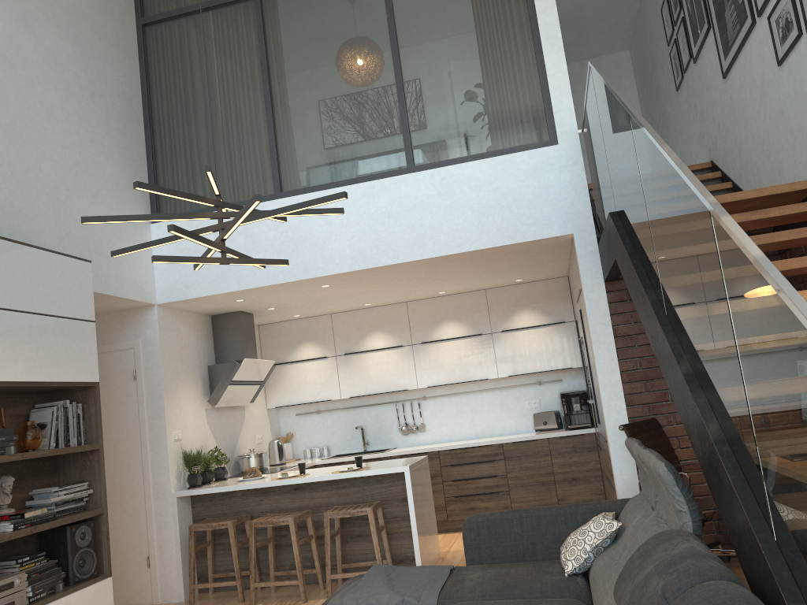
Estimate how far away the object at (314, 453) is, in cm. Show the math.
Opposite edges: (303, 456), (329, 453)
Actual size ~ 28.8 cm
Size in pixels = sqrt((329 - 303)**2 + (456 - 453)**2) = 26 px
Focal length ~ 700 px
Depth = focal length * actual size / size in pixels = 700 * 28.8 / 26 = 775.4 cm
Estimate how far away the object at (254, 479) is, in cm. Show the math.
Opposite edges: (237, 482), (270, 477)
Actual size ~ 28.1 cm
Size in pixels = sqrt((270 - 237)**2 + (482 - 477)**2) = 33 px
Depth = focal length * actual size / size in pixels = 700 * 28.1 / 33 = 596.1 cm
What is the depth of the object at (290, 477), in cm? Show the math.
Opposite edges: (271, 478), (309, 475)
Actual size ~ 30.9 cm
Size in pixels = sqrt((309 - 271)**2 + (478 - 475)**2) = 38 px
Depth = focal length * actual size / size in pixels = 700 * 30.9 / 38 = 569.2 cm
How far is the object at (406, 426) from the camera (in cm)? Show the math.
Opposite edges: (411, 400), (416, 432)
Actual size ~ 35.8 cm
Size in pixels = sqrt((416 - 411)**2 + (432 - 400)**2) = 32 px
Depth = focal length * actual size / size in pixels = 700 * 35.8 / 32 = 783.1 cm
